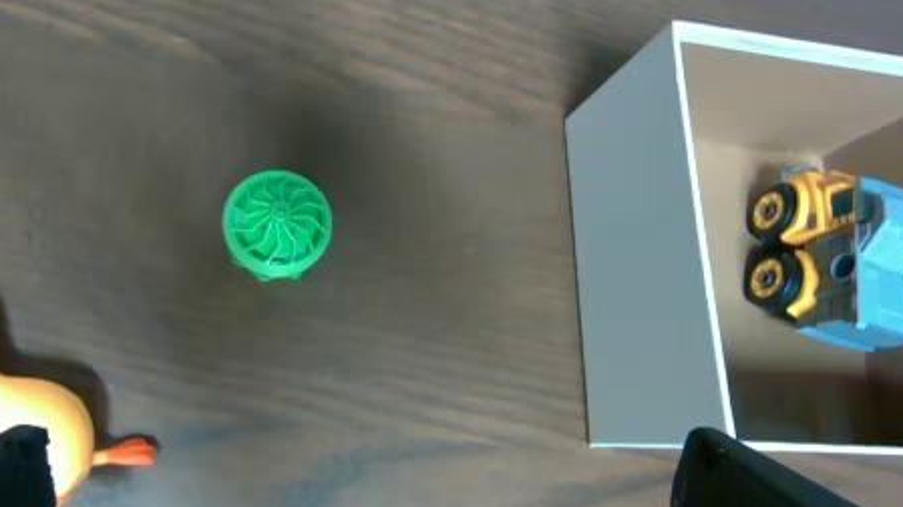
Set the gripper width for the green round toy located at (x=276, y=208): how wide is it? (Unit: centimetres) Approx. 5.0 centimetres
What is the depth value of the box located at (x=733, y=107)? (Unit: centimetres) Approx. 35.2 centimetres
